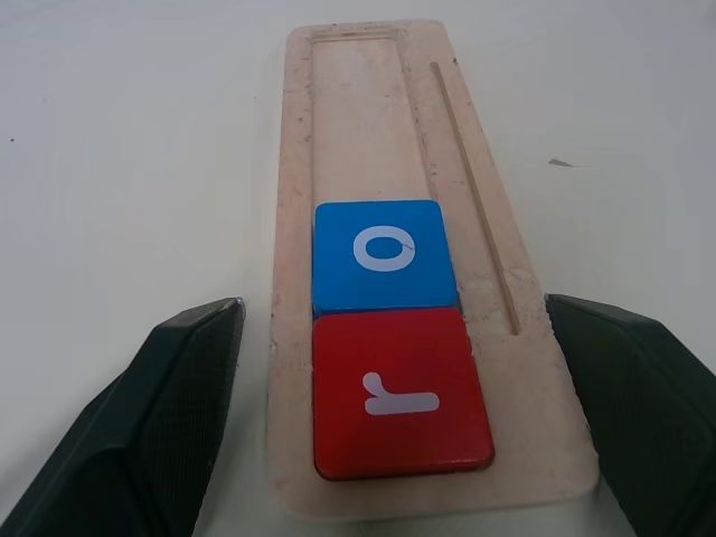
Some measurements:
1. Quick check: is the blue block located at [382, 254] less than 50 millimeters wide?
Yes.
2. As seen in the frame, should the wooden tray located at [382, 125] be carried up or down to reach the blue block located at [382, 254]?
Down.
